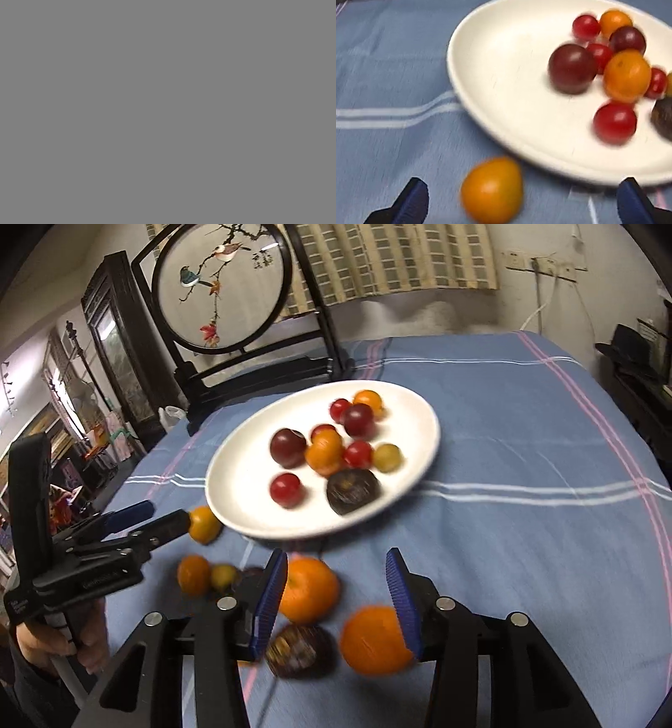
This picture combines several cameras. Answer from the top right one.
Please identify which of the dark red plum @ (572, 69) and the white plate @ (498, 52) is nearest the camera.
the dark red plum
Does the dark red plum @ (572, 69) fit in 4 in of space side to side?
yes
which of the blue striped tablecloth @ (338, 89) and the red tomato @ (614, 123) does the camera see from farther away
the blue striped tablecloth
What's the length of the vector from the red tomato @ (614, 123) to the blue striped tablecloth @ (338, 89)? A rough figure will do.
24 cm
